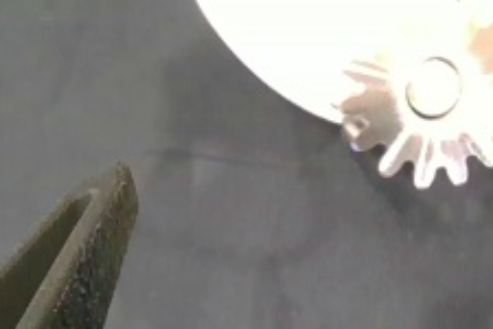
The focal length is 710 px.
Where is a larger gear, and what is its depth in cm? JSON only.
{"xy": [426, 112], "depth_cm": 18.7}
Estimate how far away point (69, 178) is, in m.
0.210
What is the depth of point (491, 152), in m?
0.187
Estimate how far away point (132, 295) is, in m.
0.221
